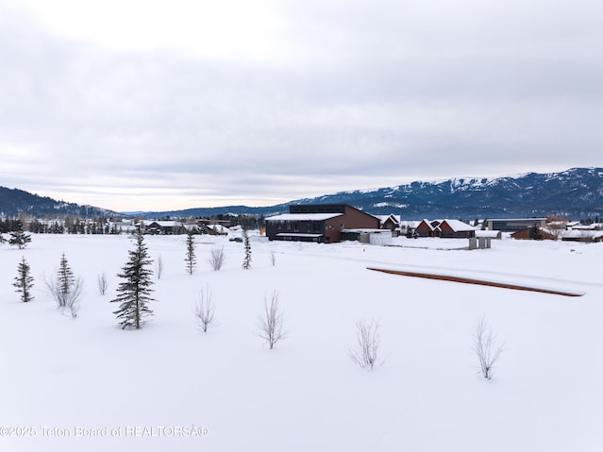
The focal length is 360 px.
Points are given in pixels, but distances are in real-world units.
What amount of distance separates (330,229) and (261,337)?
53.1 m

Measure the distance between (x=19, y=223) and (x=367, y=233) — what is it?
62.2 meters

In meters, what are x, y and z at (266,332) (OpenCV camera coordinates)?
(-1.47, 4.48, 15.14)

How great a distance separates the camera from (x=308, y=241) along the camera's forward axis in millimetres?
67002

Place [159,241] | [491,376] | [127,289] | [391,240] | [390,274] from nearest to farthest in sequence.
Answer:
[491,376]
[127,289]
[390,274]
[391,240]
[159,241]

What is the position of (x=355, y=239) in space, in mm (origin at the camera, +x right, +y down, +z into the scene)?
(10266, 2517, 68701)

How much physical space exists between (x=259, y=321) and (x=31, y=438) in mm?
10184

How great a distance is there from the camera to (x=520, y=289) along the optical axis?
81.5ft

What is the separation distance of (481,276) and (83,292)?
30.1 meters

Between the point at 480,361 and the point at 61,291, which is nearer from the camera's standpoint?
the point at 480,361

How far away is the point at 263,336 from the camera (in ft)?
50.3

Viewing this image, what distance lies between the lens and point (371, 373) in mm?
11808

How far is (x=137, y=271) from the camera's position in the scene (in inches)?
666

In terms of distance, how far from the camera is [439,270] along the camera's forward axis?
1239 inches

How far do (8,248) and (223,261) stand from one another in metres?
46.3

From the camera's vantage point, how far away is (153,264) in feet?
130

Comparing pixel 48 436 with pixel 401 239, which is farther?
pixel 401 239

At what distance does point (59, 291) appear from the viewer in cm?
2143

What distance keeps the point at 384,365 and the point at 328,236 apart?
54727mm

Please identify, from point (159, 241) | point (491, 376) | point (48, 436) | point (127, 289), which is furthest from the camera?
point (159, 241)

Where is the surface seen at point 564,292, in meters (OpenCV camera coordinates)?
(16.95, 4.25, 23.19)

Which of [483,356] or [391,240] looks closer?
[483,356]

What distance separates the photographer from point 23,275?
22.9 metres
